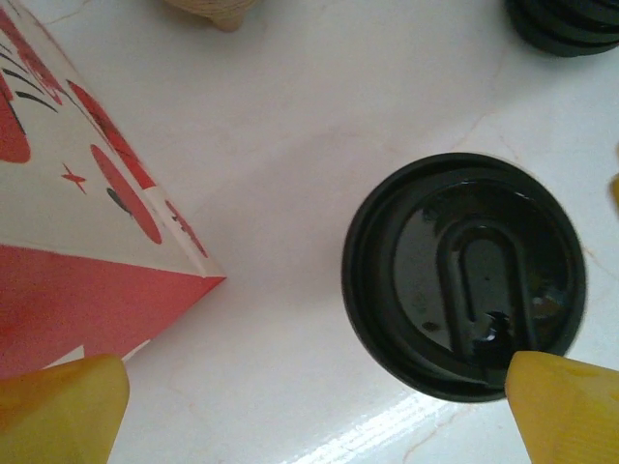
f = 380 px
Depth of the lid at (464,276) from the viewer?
0.122 m
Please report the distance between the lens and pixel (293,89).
0.250 m
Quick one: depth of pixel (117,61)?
0.249 m
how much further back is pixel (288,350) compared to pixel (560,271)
0.095 m
